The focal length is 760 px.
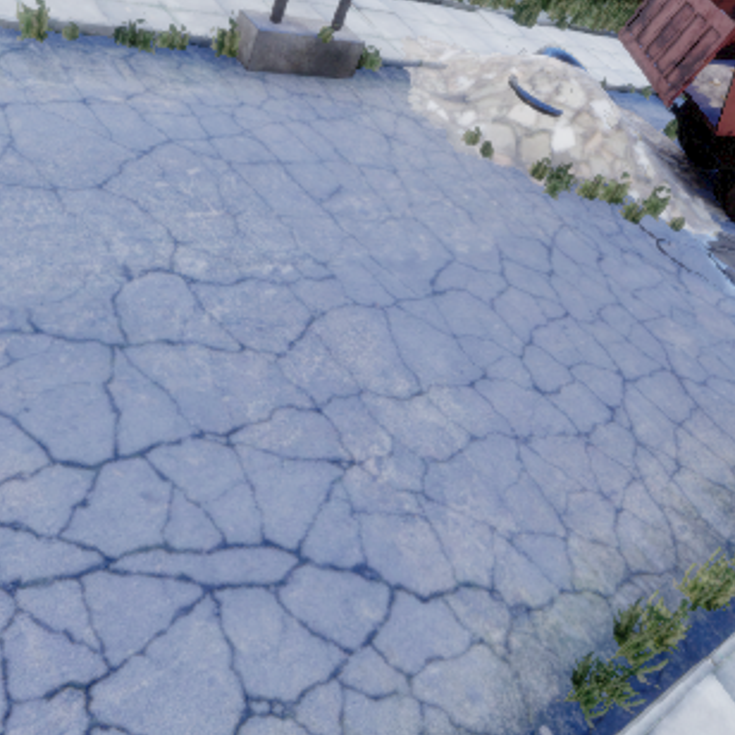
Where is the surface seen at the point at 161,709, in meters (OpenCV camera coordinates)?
(-1.05, 1.73, 4.20)

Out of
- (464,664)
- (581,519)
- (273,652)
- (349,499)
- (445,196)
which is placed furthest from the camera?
(445,196)

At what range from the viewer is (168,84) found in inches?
345

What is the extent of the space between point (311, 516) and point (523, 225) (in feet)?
18.5

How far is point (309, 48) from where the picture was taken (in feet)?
32.9

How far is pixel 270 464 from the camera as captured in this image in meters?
5.53

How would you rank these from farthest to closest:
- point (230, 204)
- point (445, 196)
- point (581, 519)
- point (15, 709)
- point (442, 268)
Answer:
1. point (445, 196)
2. point (442, 268)
3. point (230, 204)
4. point (581, 519)
5. point (15, 709)

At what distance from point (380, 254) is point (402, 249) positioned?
0.34 metres

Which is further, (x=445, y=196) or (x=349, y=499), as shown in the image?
(x=445, y=196)

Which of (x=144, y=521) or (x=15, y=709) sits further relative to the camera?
(x=144, y=521)

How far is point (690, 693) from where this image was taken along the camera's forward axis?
539 centimetres

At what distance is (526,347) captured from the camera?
772 centimetres

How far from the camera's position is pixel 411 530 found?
18.3 ft

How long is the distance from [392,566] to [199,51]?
7377mm

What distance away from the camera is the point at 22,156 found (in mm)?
6870

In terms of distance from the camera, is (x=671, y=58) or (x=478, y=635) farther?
(x=671, y=58)

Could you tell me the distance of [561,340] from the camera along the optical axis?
805 cm

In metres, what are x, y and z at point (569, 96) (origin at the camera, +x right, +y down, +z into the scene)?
(3.14, -4.23, 11.35)

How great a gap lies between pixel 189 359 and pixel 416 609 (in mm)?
2468

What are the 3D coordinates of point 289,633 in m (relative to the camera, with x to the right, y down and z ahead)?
(-0.45, 1.54, 4.74)

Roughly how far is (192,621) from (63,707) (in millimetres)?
765

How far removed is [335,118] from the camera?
9.77 meters

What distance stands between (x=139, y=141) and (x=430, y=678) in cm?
576
